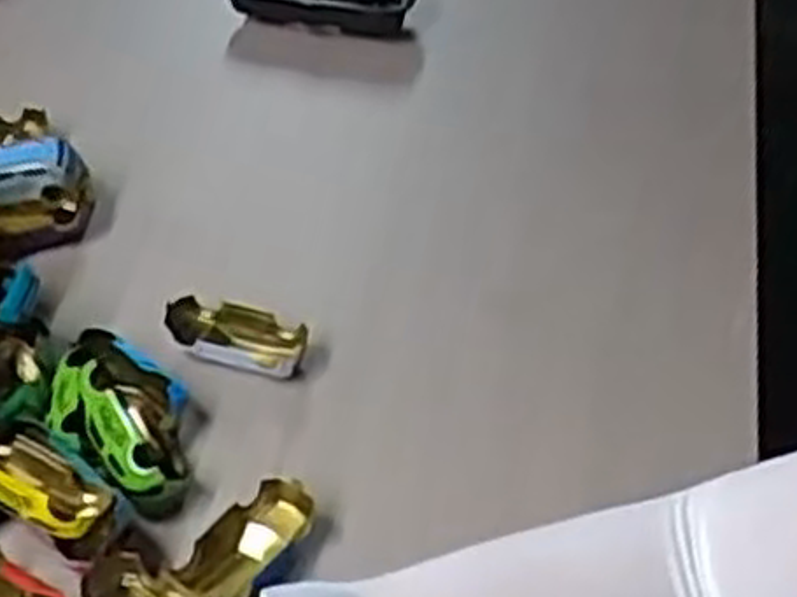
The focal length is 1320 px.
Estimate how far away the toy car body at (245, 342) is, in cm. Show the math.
Edges: (163, 317), (305, 353)
Physical size ≈ 6.6 cm
Apparent size = √((305 - 163)² + (353 - 317)²) = 146 px
Distance from the camera = focal length × physical size / apparent size = 1320 × 6.6 / 146 = 59.7 cm
